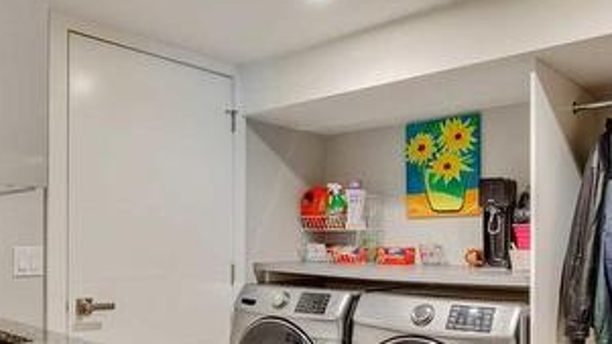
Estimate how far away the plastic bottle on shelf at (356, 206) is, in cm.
295.3
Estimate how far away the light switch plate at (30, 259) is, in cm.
217.2
